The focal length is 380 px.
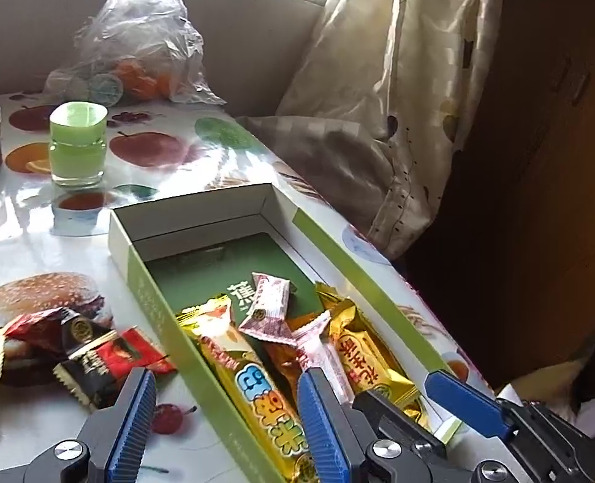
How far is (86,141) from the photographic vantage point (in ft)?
0.888

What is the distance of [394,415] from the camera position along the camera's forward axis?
0.148 meters

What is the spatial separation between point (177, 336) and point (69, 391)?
69mm

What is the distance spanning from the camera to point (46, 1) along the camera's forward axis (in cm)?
37.7

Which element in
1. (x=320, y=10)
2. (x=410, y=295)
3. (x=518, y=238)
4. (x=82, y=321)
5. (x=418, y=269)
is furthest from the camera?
(x=418, y=269)

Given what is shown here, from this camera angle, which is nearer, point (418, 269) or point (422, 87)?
point (422, 87)

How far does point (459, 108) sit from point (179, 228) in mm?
585

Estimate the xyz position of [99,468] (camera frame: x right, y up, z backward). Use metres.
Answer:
(-0.040, -0.047, -0.060)

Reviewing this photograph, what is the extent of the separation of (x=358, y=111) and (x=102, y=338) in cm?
67.1

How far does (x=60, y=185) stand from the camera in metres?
0.283

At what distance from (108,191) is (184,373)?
191mm

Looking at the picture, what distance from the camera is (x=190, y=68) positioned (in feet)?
1.405

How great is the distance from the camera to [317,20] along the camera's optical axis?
0.711 metres

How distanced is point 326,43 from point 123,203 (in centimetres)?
58.3

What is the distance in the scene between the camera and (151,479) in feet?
0.483

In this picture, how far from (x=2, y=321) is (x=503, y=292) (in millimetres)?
990

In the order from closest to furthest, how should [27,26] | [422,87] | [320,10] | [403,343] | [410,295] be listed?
[403,343], [410,295], [27,26], [422,87], [320,10]

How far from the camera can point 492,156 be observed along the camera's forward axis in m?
0.811

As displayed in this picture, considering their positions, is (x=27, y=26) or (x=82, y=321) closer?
(x=82, y=321)

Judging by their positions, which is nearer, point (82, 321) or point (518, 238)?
point (82, 321)

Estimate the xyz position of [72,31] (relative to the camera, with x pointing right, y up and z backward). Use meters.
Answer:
(-0.316, 0.334, -0.432)

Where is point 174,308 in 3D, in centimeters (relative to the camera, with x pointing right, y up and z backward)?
(-7.8, -4.3, -22.9)

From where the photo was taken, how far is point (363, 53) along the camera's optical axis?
0.706 m
